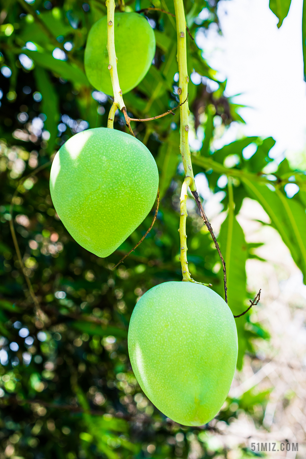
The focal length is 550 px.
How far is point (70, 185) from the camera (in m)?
0.40
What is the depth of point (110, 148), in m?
0.40
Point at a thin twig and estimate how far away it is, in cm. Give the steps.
Position in the image: (15, 238)
Opposite edges: (23, 177), (37, 309)
Span in the image = √((37 − 23)² + (309 − 177)²) = 133 px
Real span ≈ 14.8 cm
Distance = focal length × real span ÷ span in the image = 550 × 14.8 ÷ 133 = 61.2 cm
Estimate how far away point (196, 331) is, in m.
0.39
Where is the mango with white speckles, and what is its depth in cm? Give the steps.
Position in the image: (183, 350)
Opposite edges: (173, 281), (194, 424)
Span in the image = √((194 − 173)² + (424 − 281)²) = 145 px
Real span ≈ 10.5 cm
Distance = focal length × real span ÷ span in the image = 550 × 10.5 ÷ 145 = 39.8 cm
